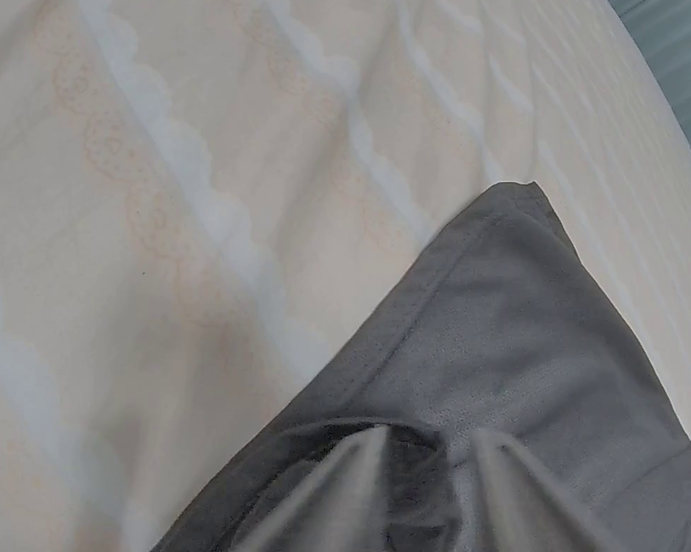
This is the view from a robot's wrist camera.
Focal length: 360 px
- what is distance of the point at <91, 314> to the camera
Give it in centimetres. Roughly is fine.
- It's 10 cm away.
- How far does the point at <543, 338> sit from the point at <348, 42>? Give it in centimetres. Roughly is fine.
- My estimate is 19 cm.
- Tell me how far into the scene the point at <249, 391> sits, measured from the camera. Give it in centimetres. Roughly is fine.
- The depth is 12 cm.
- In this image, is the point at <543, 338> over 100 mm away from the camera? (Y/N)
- Y
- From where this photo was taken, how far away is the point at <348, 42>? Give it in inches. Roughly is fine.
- The camera is 7 in from the point at <348, 42>.
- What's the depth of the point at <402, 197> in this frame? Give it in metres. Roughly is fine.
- 0.16 m from the camera.
